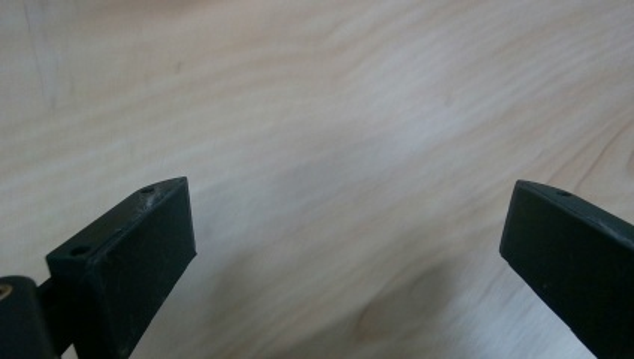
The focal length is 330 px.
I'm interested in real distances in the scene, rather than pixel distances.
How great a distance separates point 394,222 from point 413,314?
3.2cm

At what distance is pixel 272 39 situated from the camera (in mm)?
157

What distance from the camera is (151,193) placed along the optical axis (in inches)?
3.01

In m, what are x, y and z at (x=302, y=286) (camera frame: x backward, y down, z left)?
(-0.111, 0.036, 0.005)

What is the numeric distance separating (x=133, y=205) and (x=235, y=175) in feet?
0.19

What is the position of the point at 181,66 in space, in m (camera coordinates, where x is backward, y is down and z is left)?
(-0.150, -0.052, 0.063)

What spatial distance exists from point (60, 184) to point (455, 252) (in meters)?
0.15

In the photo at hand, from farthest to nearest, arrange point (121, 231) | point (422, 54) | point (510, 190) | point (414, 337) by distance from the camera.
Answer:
point (422, 54) > point (510, 190) > point (414, 337) > point (121, 231)

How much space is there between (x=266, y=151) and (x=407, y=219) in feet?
0.20

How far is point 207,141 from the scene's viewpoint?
13.3 centimetres

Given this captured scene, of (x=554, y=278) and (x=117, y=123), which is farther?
(x=117, y=123)

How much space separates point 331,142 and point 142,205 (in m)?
0.08

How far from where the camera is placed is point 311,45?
15.6cm

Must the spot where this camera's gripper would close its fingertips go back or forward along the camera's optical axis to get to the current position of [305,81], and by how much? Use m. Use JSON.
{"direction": "forward", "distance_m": 0.033}

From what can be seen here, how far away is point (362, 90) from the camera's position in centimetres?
14.5

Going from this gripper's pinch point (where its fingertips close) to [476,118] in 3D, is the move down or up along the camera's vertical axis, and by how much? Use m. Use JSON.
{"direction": "up", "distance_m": 0.034}

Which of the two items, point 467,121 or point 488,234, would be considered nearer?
point 488,234

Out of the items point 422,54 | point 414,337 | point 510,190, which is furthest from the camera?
point 422,54

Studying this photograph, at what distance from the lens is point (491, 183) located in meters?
0.13

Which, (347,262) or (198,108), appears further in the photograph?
(198,108)

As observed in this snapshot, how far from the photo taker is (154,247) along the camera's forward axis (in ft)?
0.23

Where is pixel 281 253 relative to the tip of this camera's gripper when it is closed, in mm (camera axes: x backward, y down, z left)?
(-2, 19, 22)

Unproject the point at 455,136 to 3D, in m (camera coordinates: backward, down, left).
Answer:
(-0.136, -0.018, -0.058)

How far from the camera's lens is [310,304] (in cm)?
10.8

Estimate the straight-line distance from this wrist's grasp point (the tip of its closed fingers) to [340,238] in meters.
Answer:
0.01

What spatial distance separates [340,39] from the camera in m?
0.16

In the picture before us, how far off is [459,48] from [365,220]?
10.0 cm
